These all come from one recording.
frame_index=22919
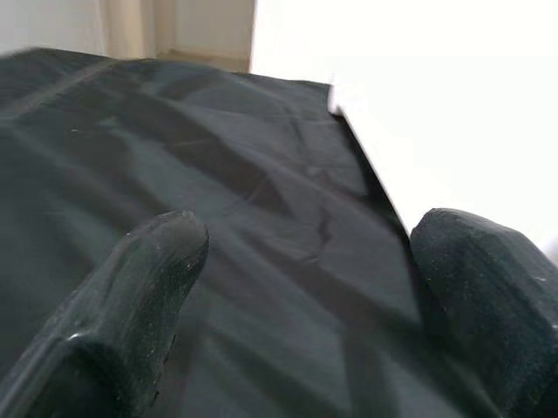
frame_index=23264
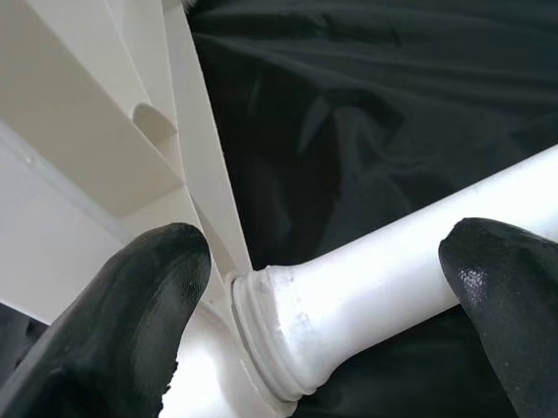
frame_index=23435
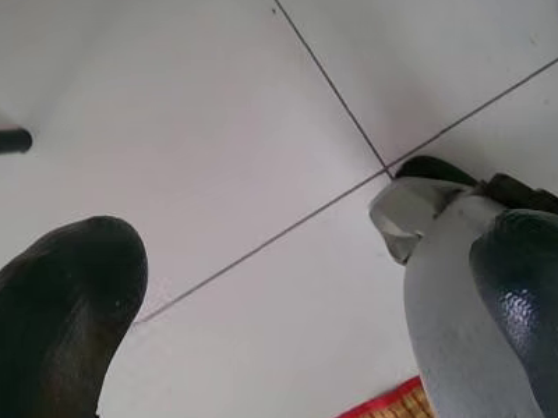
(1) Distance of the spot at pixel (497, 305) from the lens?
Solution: I'd say 9.5 centimetres.
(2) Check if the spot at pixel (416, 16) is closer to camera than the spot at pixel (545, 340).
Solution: no
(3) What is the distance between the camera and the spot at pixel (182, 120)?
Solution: 66.3 centimetres from the camera.
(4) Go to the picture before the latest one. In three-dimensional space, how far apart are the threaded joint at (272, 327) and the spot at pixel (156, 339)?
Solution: I'd say 6.1 centimetres.
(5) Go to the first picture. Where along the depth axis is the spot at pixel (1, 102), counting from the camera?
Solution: 31.7 centimetres.
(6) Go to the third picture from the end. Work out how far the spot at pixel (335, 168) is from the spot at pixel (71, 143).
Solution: My estimate is 21.3 centimetres.
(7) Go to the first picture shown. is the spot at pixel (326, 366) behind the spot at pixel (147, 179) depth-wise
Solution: no
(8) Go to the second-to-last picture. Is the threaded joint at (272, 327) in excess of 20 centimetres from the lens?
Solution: no
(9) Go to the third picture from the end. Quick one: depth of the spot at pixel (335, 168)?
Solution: 30.8 centimetres from the camera.
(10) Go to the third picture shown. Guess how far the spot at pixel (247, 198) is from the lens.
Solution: 66.5 centimetres from the camera.
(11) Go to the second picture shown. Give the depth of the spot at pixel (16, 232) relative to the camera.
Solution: 8.0 centimetres.
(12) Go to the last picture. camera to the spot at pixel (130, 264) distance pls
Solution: 9.3 centimetres, roughly.
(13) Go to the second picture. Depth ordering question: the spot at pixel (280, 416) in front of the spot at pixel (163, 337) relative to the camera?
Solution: no
